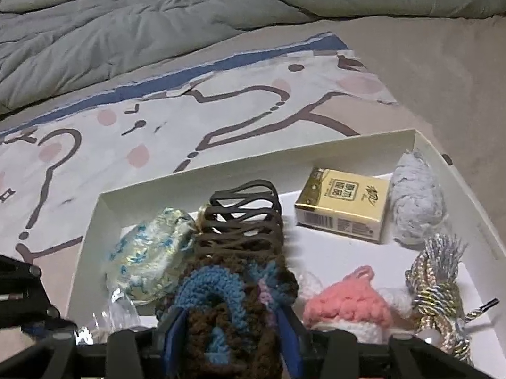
Prompt: The yellow box seen at <335, 201> — how wide is it in reality in centimeters? Reply in plain English.
Response: To fit around the yellow box seen at <335, 201>, the fingers should spread 7.3 centimeters.

